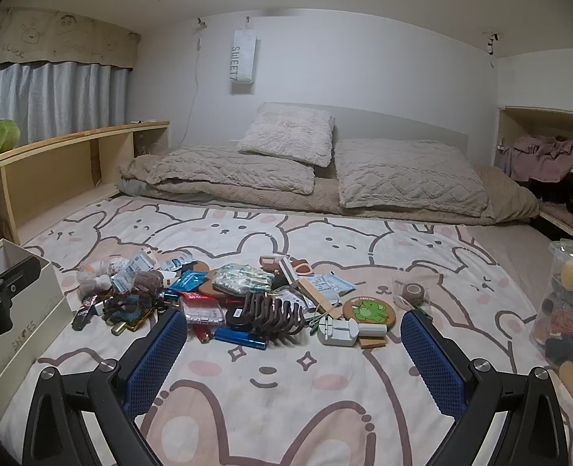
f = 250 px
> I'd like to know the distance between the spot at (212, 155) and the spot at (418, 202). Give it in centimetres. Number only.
82.3
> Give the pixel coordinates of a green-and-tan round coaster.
(369, 310)
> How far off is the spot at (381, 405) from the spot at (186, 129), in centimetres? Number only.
146.0
